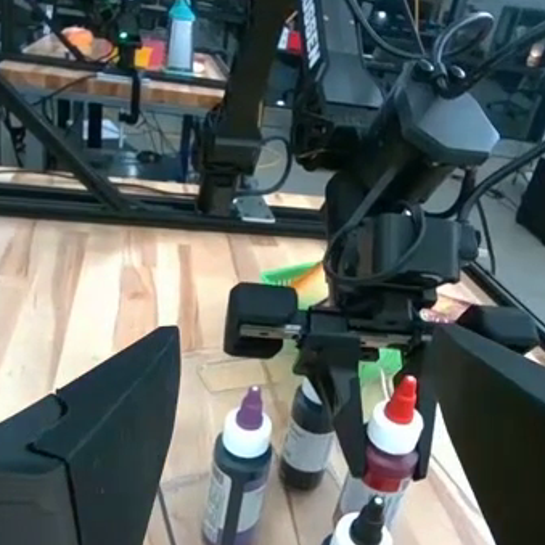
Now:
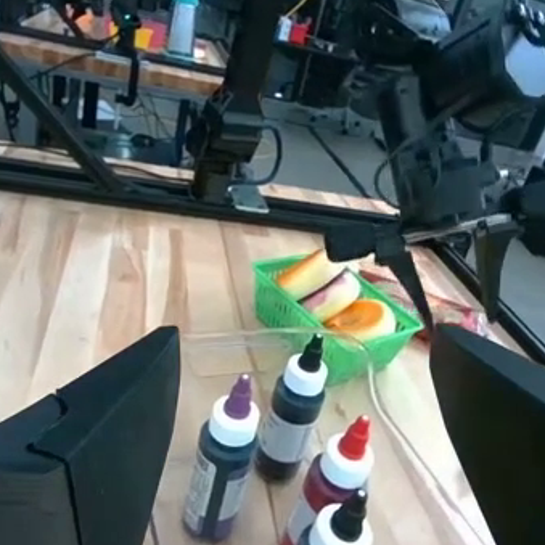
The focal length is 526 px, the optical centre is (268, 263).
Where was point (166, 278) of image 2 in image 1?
[176, 294]
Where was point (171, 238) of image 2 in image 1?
[179, 254]
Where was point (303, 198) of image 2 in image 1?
[308, 206]
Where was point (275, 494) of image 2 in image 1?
[296, 504]
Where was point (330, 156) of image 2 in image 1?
hidden
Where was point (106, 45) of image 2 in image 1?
[107, 66]
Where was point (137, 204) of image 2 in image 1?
[144, 222]
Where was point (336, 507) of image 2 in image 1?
[355, 516]
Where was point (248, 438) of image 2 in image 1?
[262, 448]
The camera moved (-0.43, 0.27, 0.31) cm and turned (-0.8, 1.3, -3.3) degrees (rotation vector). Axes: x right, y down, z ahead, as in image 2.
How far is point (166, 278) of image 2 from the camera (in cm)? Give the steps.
Same point in image 1: (176, 294)
Lens distortion: small
Corrected for the turn = (176, 294) rotated by (0.8, -1.3, 3.3) degrees = (162, 281)
Shift in x = 162 - 166 = -4 px, too small to triangulate
Depth ≈ 58.7 cm
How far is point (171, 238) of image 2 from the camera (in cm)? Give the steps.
Same point in image 1: (179, 254)
Lens distortion: small
Corrected for the turn = (179, 254) rotated by (0.8, -1.3, 3.3) degrees = (168, 241)
Shift in x = 168 - 171 = -3 px, too small to triangulate
Depth ≈ 67.4 cm
